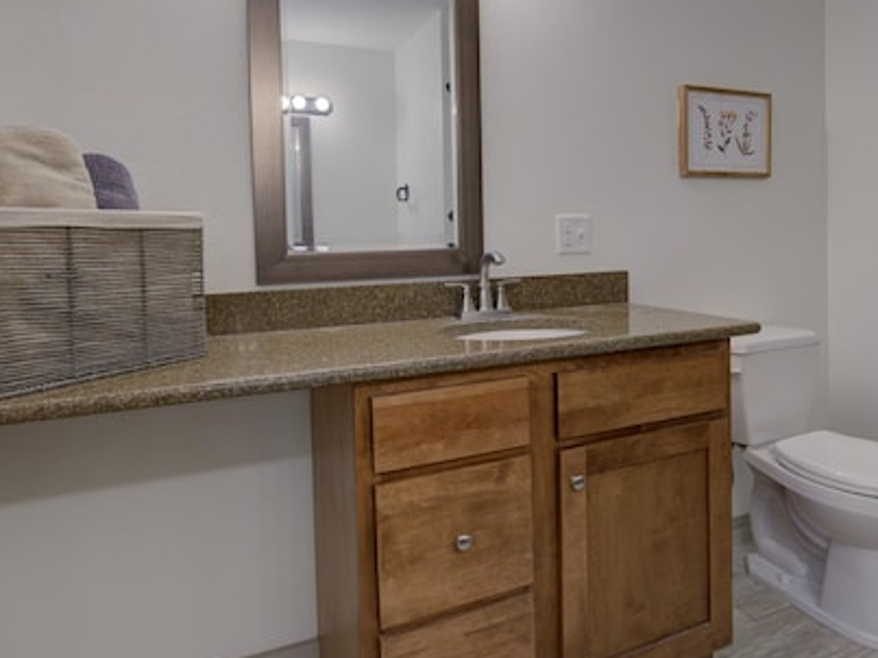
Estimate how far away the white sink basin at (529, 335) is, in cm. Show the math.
Opposite edges: (457, 337), (586, 331)
Actual size ≈ 31.5 cm
Size in pixels = sqrt((586 - 457)^2 + (337 - 331)^2) = 129 px
Focal length ≈ 640 px
Depth = focal length * actual size / size in pixels = 640 * 31.5 / 129 = 156.3 cm
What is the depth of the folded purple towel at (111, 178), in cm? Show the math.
Opposite edges: (83, 154), (139, 208)
Actual size ≈ 14.5 cm
Size in pixels = sqrt((139 - 83)^2 + (208 - 154)^2) = 78 px
Depth = focal length * actual size / size in pixels = 640 * 14.5 / 78 = 119.0 cm
